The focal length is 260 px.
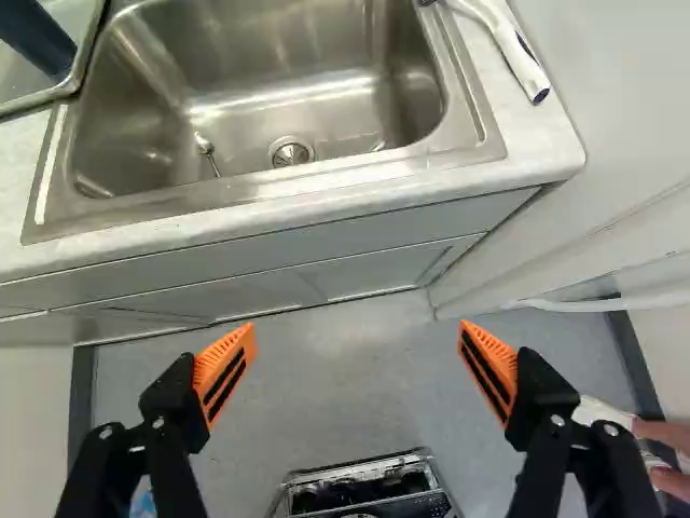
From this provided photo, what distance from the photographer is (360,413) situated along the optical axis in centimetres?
103.6

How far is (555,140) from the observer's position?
0.31 m

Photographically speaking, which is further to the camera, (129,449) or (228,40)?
(228,40)

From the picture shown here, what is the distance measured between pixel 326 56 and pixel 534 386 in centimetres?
70.2

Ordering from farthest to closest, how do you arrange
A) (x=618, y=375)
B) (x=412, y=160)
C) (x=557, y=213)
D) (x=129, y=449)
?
(x=618, y=375), (x=557, y=213), (x=412, y=160), (x=129, y=449)

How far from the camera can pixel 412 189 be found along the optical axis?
309 mm

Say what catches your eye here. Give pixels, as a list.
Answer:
- tray (38, 98)

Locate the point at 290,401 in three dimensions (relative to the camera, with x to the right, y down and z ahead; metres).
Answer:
(-0.264, 0.547, 1.059)

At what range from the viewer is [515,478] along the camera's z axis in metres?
0.95

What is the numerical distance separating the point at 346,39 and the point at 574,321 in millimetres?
1308

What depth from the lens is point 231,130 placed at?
0.58 meters

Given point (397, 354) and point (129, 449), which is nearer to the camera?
point (129, 449)

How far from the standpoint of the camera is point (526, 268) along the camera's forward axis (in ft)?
1.48

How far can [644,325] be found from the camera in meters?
0.94

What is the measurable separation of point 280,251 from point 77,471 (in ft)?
1.11

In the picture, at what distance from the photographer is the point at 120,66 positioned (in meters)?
0.43

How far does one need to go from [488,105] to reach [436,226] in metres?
0.17

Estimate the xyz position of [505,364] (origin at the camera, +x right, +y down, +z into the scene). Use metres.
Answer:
(0.076, 0.048, 0.131)
